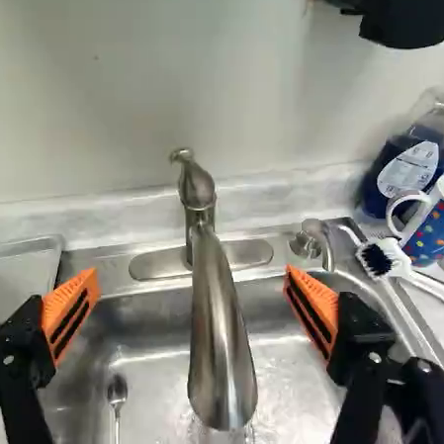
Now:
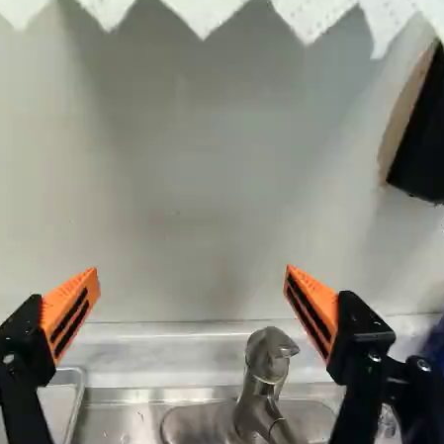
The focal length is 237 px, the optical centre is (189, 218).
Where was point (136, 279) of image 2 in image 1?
[79, 145]
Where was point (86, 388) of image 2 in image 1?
[63, 251]
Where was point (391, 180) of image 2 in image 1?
out of view
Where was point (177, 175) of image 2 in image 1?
[79, 5]
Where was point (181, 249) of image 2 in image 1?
[112, 105]
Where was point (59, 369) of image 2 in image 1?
[38, 238]
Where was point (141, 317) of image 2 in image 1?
[98, 187]
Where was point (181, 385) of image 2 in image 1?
[146, 240]
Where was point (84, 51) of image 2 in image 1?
out of view
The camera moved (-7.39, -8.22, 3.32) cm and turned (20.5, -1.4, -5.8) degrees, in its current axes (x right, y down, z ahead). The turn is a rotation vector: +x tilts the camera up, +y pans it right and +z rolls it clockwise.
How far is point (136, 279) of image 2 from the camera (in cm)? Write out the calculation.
Match in image 1: (79, 145)
Lens distortion: small
Without the rotation = (79, 145) rotated by (-20.5, 1.4, 5.8) degrees = (95, 222)
Disparity in y = 222 − 279 = -57 px
Pixels from centre = 222 − 218 = 4 px
Depth = (focal length × move down − pixels from centre × move ahead) ÷ disparity = (237 × (-8.22) − 4 × 3.32) ÷ (-57) = (-1948.14 − 13.28) ÷ (-57) = -1961.42 ÷ (-57) = 34.4 cm
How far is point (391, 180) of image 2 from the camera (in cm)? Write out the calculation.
Match in image 1: out of view, so can't triangulate
Depth by eye ≈ 27.4 cm
